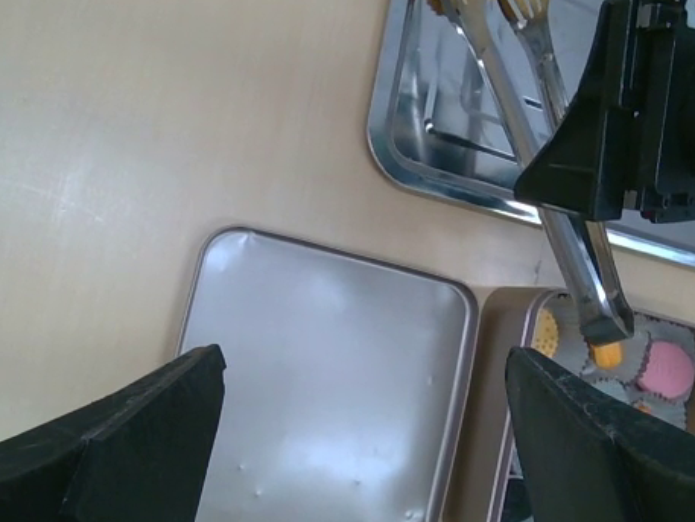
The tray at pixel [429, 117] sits 39.5 centimetres from the camera.
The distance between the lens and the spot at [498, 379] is 37.1 centimetres.
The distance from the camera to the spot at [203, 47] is 34.8 centimetres.
